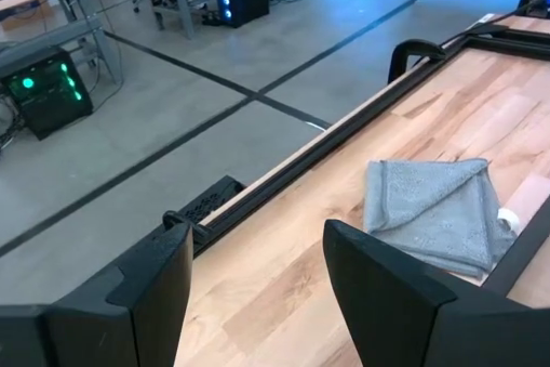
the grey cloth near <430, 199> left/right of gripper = right
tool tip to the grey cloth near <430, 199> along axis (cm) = 31
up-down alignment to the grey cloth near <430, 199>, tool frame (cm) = 12 down
